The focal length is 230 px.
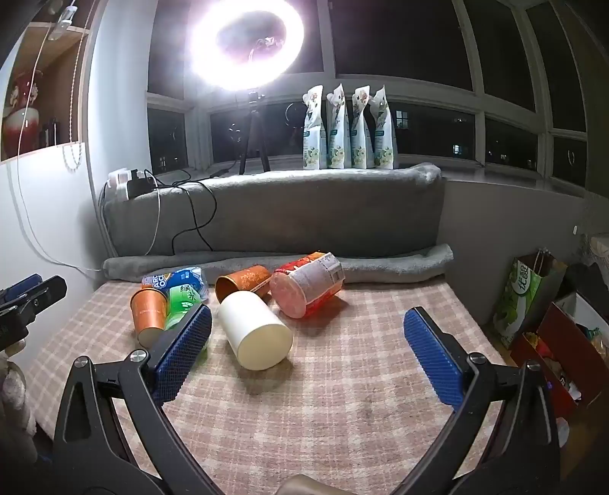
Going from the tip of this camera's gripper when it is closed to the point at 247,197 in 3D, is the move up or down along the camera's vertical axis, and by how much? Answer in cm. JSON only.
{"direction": "up", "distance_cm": 12.1}

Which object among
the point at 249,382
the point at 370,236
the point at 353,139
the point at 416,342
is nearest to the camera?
the point at 416,342

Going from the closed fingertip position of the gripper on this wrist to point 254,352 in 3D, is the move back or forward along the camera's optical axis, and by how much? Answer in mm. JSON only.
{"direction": "forward", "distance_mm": 118}

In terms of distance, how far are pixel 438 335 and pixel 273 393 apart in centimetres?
22.6

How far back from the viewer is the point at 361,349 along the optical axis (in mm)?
285

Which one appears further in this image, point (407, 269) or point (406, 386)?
point (407, 269)

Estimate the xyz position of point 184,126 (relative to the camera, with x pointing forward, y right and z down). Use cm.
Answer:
(102.7, -64.7, -60.8)

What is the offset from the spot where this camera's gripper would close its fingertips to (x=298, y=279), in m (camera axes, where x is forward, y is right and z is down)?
(0.194, -0.011, 0.017)

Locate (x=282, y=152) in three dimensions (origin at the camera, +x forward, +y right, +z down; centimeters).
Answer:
(119.6, -12.6, -47.2)

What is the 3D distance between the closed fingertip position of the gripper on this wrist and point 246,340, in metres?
0.147

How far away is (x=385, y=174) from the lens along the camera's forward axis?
1.368ft

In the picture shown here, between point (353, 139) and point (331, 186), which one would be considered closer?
point (331, 186)

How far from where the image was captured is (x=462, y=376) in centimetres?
5.4

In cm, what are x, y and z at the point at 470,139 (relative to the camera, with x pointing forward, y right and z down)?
(104.7, 98.2, -60.0)

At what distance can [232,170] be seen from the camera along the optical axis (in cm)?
117.2

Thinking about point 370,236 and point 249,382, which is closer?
point 249,382

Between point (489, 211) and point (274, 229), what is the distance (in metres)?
0.488

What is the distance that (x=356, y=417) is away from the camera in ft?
0.624

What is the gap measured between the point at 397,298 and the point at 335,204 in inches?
8.12

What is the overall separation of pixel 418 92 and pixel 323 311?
1.227 meters

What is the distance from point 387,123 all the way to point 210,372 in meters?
0.635

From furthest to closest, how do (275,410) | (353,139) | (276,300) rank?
(353,139) → (276,300) → (275,410)

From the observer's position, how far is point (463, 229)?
17.13 inches

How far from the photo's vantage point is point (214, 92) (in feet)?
3.290

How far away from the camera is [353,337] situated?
30.9 cm

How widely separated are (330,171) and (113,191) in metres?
0.530

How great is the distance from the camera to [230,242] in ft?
1.563
